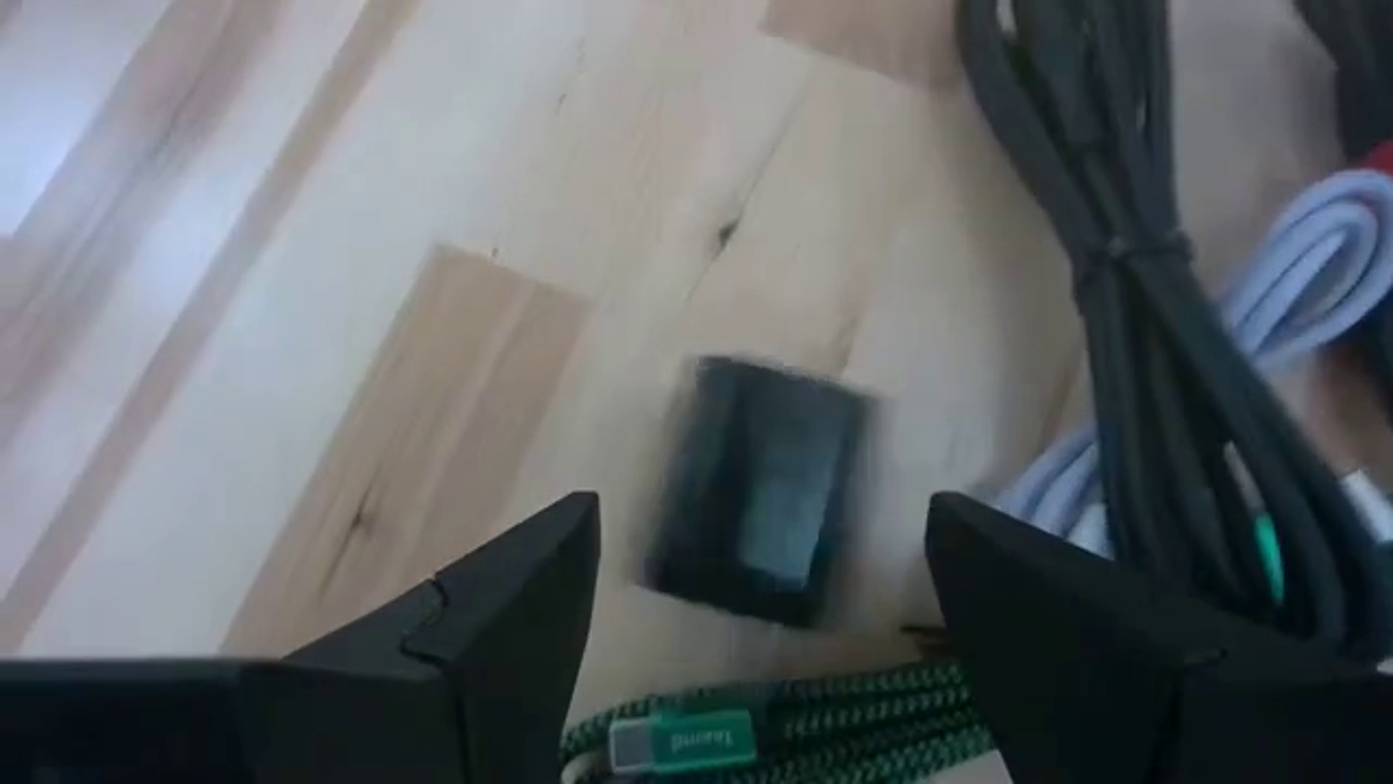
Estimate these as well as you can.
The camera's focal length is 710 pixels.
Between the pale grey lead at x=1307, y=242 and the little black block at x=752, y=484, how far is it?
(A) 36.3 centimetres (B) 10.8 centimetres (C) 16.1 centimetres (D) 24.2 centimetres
B
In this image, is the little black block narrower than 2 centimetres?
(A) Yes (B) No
B
